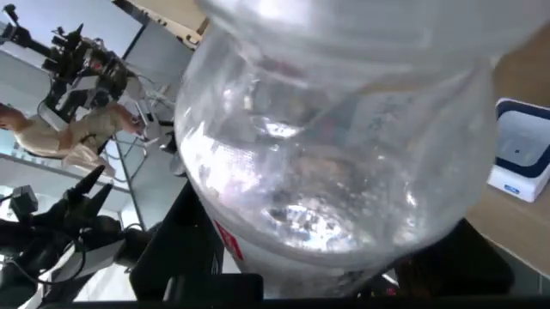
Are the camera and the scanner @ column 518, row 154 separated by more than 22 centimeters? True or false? True.
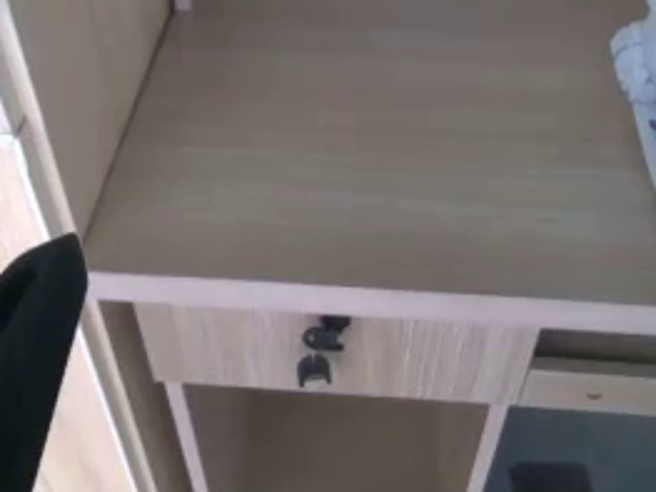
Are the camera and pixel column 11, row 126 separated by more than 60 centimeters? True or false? False.
